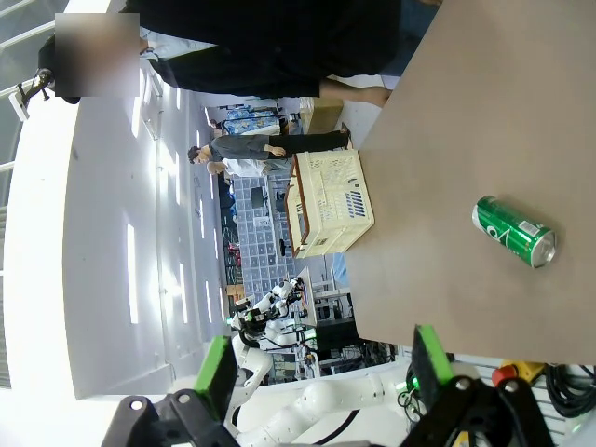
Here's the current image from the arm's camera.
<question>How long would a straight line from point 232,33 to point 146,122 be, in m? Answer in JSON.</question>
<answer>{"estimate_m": 3.90}</answer>
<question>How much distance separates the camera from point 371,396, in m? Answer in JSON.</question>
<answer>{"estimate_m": 0.97}</answer>
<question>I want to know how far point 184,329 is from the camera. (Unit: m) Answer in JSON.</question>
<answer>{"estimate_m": 4.64}</answer>
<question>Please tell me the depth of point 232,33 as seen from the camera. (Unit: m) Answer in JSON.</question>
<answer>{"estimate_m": 0.71}</answer>
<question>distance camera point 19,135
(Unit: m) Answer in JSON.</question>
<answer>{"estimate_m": 2.12}</answer>
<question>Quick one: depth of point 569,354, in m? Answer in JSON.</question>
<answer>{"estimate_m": 0.30}</answer>
